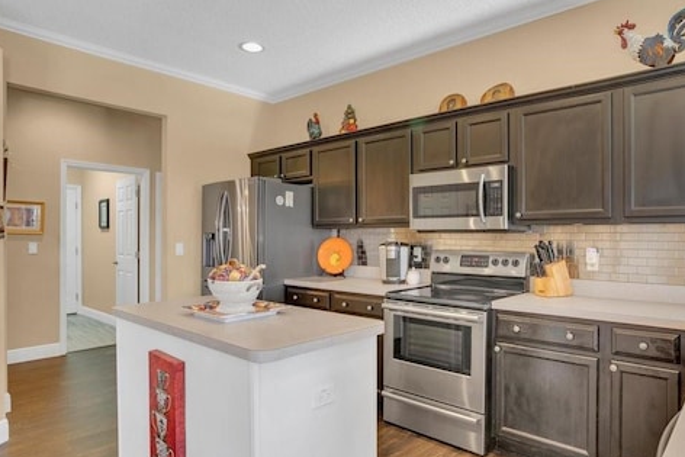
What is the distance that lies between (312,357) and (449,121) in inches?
85.0

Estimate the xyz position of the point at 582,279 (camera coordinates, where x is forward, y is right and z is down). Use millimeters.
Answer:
(2841, 1540, 326)

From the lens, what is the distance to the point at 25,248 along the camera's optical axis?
488 centimetres

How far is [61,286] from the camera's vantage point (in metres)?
5.05

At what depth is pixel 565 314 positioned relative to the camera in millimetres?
2345

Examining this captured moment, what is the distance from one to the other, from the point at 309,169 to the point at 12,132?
9.92ft

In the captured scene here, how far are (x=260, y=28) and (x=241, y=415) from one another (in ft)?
9.49

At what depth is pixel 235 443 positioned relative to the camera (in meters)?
1.56

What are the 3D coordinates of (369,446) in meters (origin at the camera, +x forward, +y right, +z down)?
(1.88, 0.11, 0.91)

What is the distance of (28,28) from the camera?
3.55m

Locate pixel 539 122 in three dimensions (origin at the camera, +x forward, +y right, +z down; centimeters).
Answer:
(276, 121, -65)

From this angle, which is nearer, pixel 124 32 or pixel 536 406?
pixel 536 406

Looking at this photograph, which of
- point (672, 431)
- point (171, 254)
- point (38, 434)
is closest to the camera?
point (672, 431)

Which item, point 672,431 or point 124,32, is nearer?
point 672,431

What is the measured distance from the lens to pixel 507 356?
8.41ft

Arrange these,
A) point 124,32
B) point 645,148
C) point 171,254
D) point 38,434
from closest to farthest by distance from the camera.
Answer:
point 645,148 → point 38,434 → point 124,32 → point 171,254

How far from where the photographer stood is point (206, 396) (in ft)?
5.57

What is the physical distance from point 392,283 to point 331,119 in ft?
6.07

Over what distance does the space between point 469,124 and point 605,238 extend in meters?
1.15

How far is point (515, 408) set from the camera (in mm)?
2540

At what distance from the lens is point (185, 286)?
4.52m

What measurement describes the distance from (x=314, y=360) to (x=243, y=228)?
8.34ft

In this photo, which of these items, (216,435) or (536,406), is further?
(536,406)
